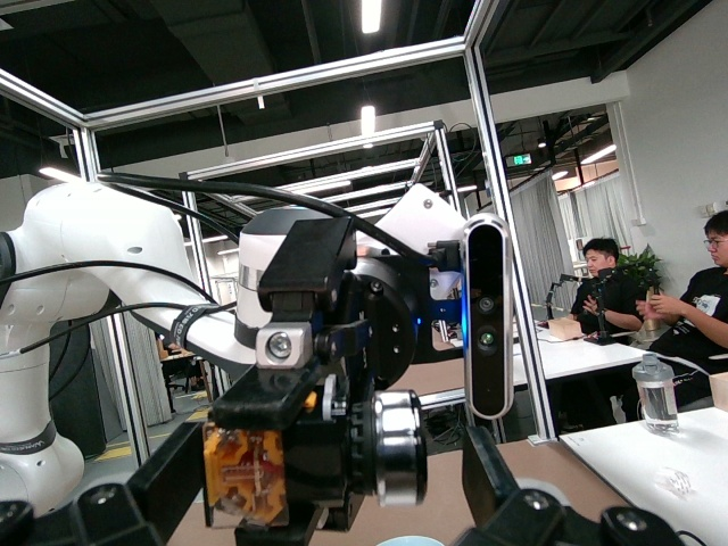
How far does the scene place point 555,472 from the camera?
1.032 m

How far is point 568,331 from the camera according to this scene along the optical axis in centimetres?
258.8

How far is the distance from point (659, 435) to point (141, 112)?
1.767m

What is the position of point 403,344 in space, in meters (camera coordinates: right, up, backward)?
(0.020, -0.038, -0.244)

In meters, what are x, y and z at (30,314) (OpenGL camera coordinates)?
(-0.345, -0.041, -0.447)

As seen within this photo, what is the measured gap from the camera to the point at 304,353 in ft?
0.471

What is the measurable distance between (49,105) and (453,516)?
149.2 centimetres

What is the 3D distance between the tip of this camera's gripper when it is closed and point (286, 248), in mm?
75

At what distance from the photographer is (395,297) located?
240mm

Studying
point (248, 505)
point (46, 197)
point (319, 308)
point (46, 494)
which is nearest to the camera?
point (248, 505)

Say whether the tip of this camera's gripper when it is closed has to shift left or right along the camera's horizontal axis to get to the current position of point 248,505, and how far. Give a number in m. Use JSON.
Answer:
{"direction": "left", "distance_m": 0.026}

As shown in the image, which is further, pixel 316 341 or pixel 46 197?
pixel 46 197

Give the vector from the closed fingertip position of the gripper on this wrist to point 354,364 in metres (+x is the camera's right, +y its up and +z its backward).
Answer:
(0.006, 0.023, -0.019)

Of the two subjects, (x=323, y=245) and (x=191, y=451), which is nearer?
(x=191, y=451)

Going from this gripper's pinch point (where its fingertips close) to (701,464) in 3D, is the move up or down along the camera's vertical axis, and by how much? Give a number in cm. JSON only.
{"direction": "down", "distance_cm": 35.2}

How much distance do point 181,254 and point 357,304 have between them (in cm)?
28.6

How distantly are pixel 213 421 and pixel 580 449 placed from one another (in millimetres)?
1214

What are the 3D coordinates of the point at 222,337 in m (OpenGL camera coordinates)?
(-0.122, -0.053, -0.370)

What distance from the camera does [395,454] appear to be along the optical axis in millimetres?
143

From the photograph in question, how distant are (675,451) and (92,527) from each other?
4.161ft

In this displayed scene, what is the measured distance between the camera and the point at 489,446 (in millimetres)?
130

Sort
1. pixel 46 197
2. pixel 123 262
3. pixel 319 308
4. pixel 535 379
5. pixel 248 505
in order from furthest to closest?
pixel 535 379
pixel 46 197
pixel 123 262
pixel 319 308
pixel 248 505

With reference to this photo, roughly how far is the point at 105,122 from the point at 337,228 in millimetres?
1521

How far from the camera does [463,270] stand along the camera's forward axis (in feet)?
0.784

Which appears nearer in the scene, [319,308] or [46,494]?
[319,308]

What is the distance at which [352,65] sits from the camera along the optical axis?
1356 millimetres

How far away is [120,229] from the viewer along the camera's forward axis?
399 millimetres
